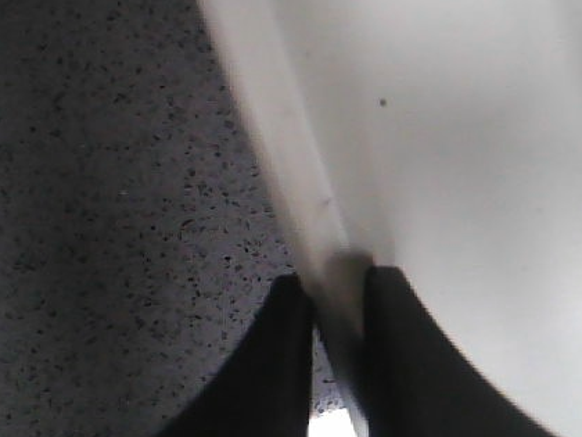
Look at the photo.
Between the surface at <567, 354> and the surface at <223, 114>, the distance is 5 inches.
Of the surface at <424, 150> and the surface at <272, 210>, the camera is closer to the surface at <424, 150>.
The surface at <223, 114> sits 9 inches from the camera.
